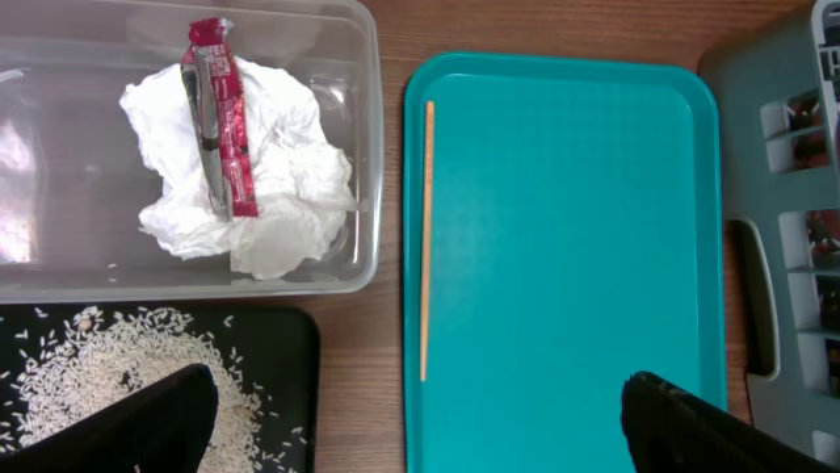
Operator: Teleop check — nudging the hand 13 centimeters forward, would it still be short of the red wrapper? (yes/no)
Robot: yes
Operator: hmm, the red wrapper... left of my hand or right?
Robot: left
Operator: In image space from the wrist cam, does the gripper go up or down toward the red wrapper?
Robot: up
